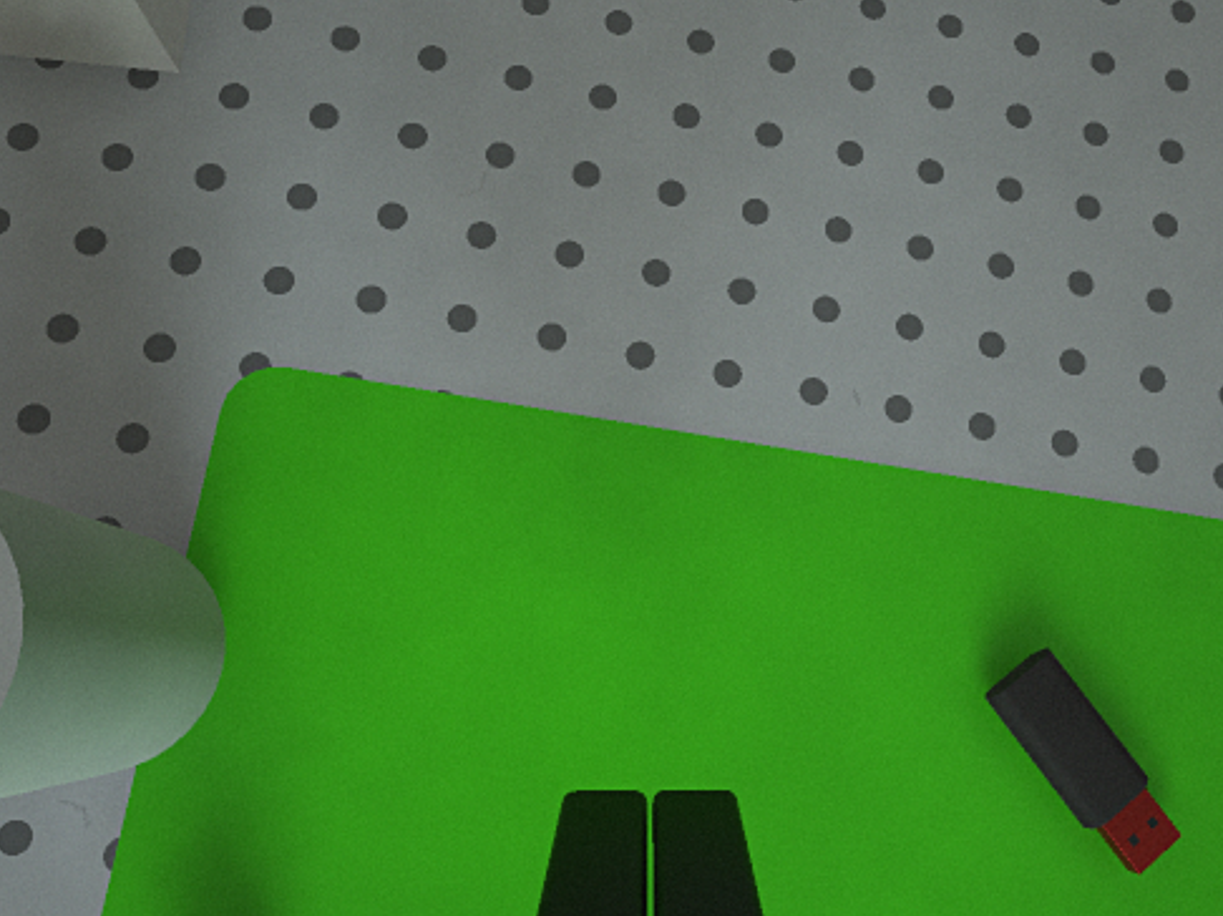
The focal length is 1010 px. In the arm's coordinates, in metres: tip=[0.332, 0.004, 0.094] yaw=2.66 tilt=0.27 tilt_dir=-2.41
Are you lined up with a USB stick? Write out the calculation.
USB stick: at (1083, 758)
Where the gripper would land: (629, 809)
Offset right in the picture ≈ 0.088 m
Offset up in the picture ≈ 0.009 m
Picture right, in the arm's axes = (cos(yaw), sin(yaw)) = (cos(2.66), sin(2.66)) = (-0.886, 0.463)
Picture up, in the arm's axes = (-sin(yaw), cos(yaw)) = (-0.463, -0.886)
Move = offset right · picture right + offset up · picture up = 0.088 · (-0.886, 0.463) + 0.009 · (-0.463, -0.886) = (-0.082, 0.033) m
Goal = tip + move = (0.332, 0.004) + (-0.082, 0.033) = (0.250, 0.037) m
Length of the move = √((-0.082)² + 0.033²) = 0.088 m
Lined up (within 0.02 m)? 0.088 ≥ 0.02, so no
